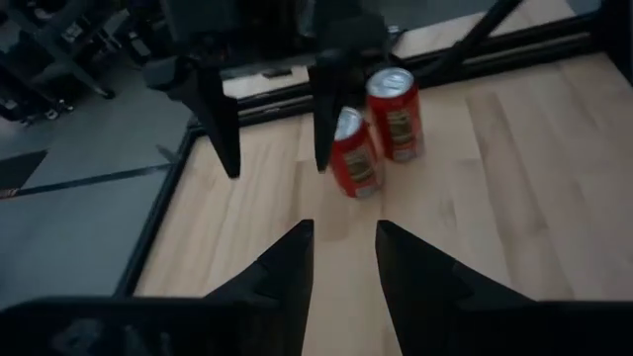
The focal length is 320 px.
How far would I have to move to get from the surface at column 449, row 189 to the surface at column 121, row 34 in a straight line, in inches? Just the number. 120.8
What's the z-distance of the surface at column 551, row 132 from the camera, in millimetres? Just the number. 416
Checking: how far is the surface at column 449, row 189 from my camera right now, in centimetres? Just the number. 41.6
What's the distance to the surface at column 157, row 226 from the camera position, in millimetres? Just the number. 554
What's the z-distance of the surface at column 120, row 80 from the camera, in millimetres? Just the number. 3349
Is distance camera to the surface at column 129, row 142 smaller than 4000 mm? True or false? True.
